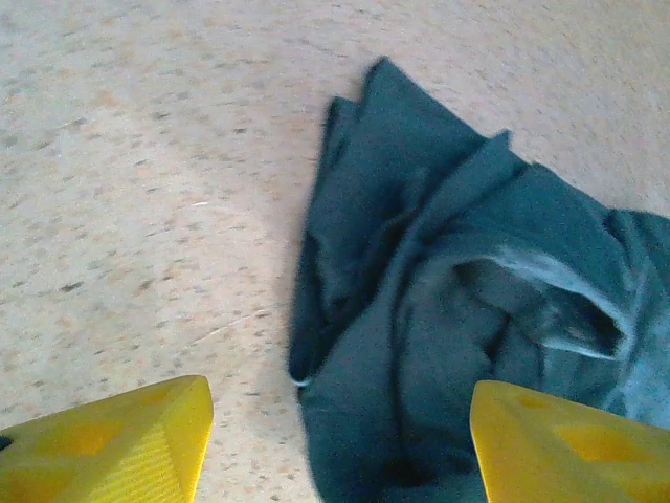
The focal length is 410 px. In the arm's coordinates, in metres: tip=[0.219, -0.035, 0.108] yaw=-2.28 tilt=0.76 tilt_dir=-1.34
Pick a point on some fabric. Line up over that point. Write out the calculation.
Fabric: at (456, 266)
Spot straight below the gripper: (230, 351)
Error right in the image ≈ 0.083 m
Error up in the image ≈ 0.037 m
Image right, in the arm's axes = (cos(yaw), sin(yaw)) = (cos(-2.28), sin(-2.28)) = (-0.651, -0.759)
Image up, in the arm's axes = (-sin(yaw), cos(yaw)) = (0.759, -0.651)
Move = error right × image right + error up × image up = 0.083 × (-0.651, -0.759) + 0.037 × (0.759, -0.651) = (-0.026, -0.087) m
Target = tip + move = (0.219, -0.035) + (-0.026, -0.087) = (0.193, -0.122) m
Distance to move = √((-0.026)² + (-0.087)²) = 0.091 m
Lined up already (within 0.02 m)? 0.091 ≥ 0.02, so no
